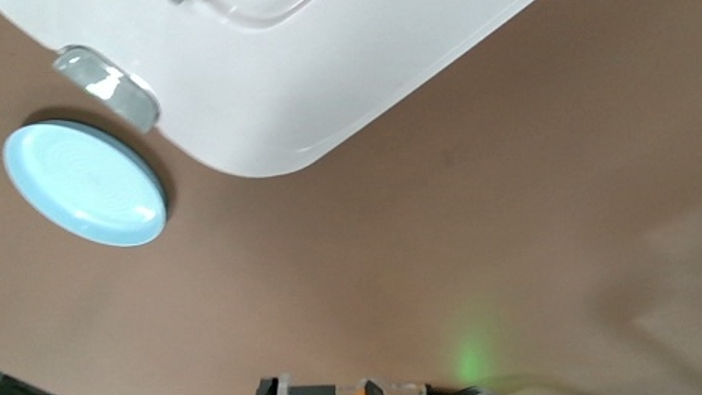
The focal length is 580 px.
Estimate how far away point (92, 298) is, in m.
0.86
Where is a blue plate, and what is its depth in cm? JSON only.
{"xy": [72, 171], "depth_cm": 65.1}
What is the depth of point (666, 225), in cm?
53.6
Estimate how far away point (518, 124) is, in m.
0.49
